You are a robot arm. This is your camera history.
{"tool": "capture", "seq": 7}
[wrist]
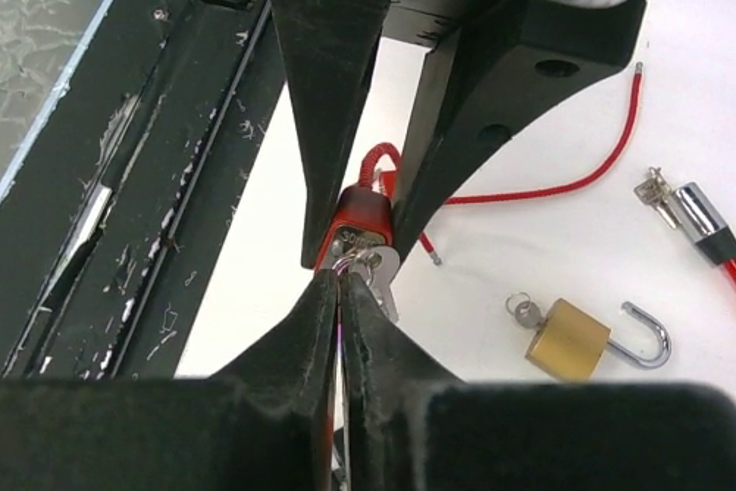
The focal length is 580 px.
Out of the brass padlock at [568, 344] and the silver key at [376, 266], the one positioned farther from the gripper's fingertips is the brass padlock.
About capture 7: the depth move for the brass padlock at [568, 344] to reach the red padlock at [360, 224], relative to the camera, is closer
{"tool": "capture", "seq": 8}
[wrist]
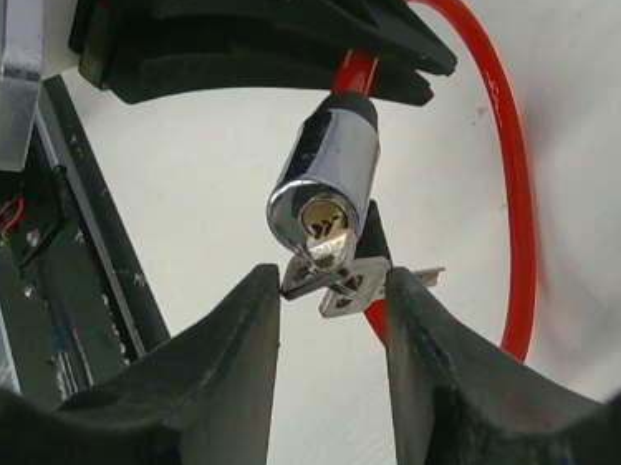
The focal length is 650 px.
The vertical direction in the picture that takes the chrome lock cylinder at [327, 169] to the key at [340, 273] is down.
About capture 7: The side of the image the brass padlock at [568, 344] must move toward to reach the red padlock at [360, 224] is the left.
